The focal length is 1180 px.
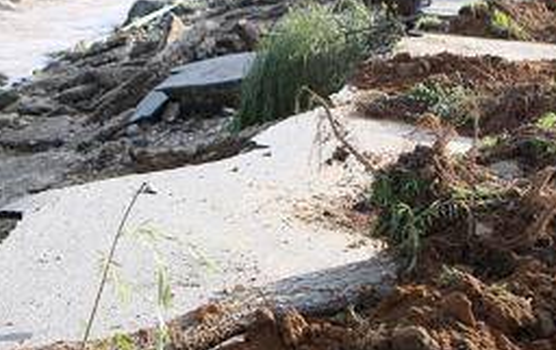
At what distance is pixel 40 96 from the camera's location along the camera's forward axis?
16.1m

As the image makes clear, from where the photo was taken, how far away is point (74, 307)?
5.85 metres

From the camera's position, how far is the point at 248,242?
6.97 metres

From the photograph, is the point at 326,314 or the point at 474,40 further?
the point at 474,40

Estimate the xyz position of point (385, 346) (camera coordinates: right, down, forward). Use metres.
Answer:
(0.39, 0.63, 4.47)

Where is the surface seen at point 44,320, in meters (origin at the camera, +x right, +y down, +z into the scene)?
(-1.13, 0.70, 5.66)

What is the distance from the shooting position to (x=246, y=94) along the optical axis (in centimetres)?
1133

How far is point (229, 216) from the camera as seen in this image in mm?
7531

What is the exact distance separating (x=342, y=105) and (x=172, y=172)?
8.29 feet

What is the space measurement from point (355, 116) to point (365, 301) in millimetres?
5276

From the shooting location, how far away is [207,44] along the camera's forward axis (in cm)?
1542

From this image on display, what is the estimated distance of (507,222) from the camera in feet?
18.7

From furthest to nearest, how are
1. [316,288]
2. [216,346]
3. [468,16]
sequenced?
[468,16], [316,288], [216,346]

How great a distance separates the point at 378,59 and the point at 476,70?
120 centimetres

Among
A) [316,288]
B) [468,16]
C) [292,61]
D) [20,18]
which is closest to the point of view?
[316,288]

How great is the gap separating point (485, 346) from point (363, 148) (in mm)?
4745

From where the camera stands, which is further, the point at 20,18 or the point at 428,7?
the point at 20,18

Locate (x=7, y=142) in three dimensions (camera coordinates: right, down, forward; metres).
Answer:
(-3.02, -0.36, 13.00)

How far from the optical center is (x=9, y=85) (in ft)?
59.8

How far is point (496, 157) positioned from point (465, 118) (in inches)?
80.9

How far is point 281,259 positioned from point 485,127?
3549mm

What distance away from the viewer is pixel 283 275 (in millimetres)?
6302

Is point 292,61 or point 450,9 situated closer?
point 292,61
